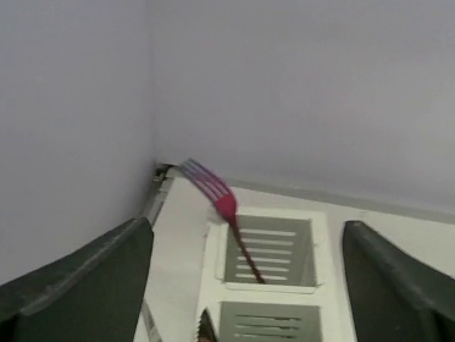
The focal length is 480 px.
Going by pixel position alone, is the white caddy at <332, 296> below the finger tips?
Yes.
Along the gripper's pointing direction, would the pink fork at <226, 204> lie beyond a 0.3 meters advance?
No.
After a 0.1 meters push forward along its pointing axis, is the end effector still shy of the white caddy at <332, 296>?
No.
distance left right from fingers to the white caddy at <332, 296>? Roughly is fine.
0.06 meters to the right.
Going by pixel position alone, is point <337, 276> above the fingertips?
No.
